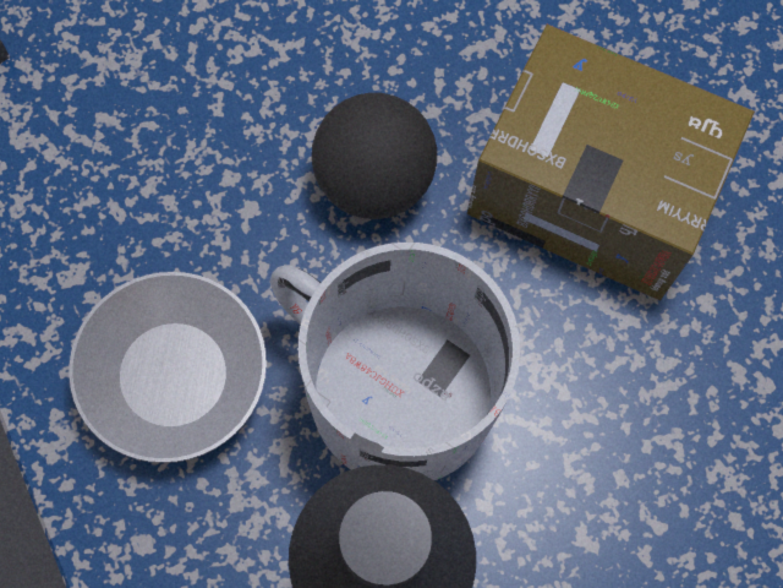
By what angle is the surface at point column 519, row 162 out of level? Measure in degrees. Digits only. 0
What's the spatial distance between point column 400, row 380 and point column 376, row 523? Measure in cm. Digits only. 19.2
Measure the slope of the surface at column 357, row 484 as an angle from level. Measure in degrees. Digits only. 59
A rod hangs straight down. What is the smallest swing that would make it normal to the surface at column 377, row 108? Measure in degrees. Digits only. 23
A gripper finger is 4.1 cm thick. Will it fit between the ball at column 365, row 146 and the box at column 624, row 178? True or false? false
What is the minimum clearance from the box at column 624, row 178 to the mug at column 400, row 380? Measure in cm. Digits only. 5.2
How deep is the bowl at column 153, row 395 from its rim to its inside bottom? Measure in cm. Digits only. 1.7
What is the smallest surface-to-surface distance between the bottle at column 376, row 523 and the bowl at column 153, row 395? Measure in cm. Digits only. 6.0
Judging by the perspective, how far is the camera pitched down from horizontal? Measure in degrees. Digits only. 71
